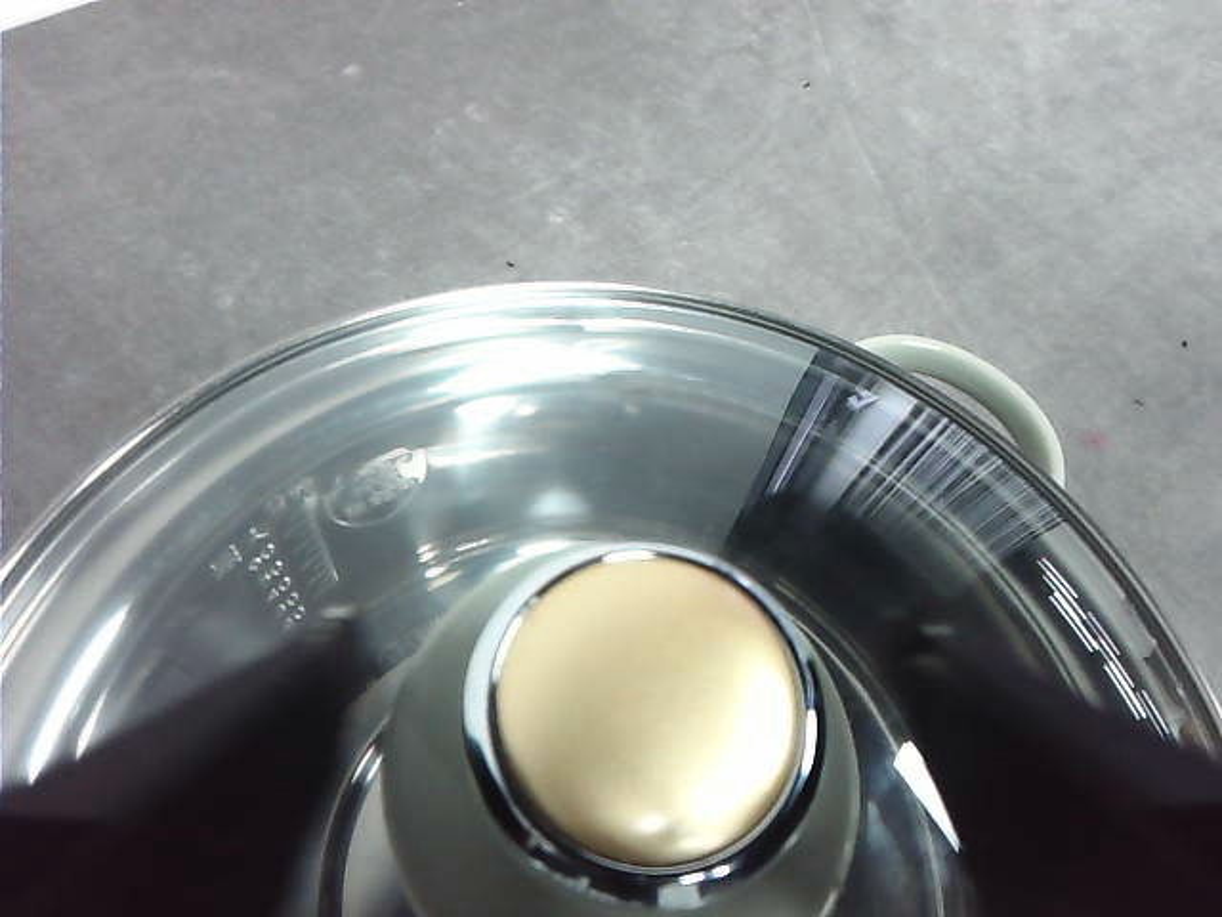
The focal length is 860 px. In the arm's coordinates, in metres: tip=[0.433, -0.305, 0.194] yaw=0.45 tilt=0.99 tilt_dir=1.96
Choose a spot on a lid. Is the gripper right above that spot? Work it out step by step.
Lid: pixel (447, 447)
Spot straight below the gripper: (624, 634)
Gap right in the picture ≈ -0.039 m
Gap up in the picture ≈ 0.069 m
Picture right, in the arm's axes = (cos(yaw), sin(yaw)) = (cos(0.45), sin(0.45)) = (0.900, 0.435)
Picture up, in the arm's axes = (-sin(yaw), cos(yaw)) = (-0.435, 0.900)
Move = gap right * picture right + gap up * picture up = -0.039 * (0.900, 0.435) + 0.069 * (-0.435, 0.900) = (-0.065, 0.045) m
New position = tip + move = (0.433, -0.305) + (-0.065, 0.045) = (0.368, -0.260) m
Distance to move = sqrt((-0.065)^2 + 0.045^2) = 0.079 m
Lined up (within 0.02 m)? 0.079 >= 0.02, so no
